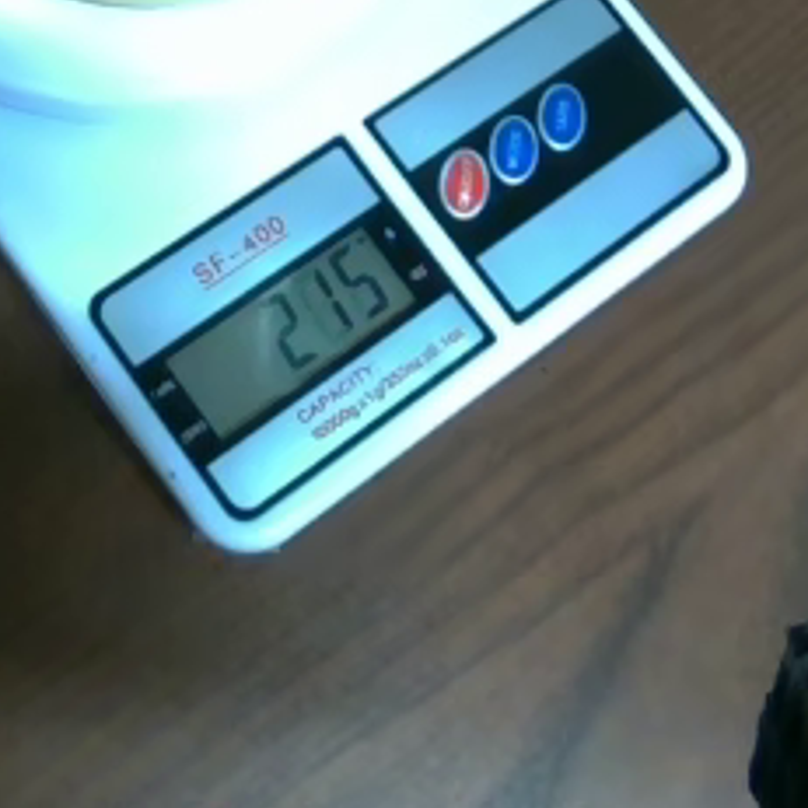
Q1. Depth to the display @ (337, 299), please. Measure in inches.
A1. 9.4 inches from the camera.

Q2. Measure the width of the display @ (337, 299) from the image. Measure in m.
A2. Somewhere near 0.021 meters.

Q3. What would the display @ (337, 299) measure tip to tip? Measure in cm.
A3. 5.1 centimeters.

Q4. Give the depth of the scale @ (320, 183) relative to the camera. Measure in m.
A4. It's roughly 0.245 meters from the lens.

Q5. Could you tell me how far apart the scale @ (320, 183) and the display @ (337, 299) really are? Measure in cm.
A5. That's roughly 2.6 centimeters.

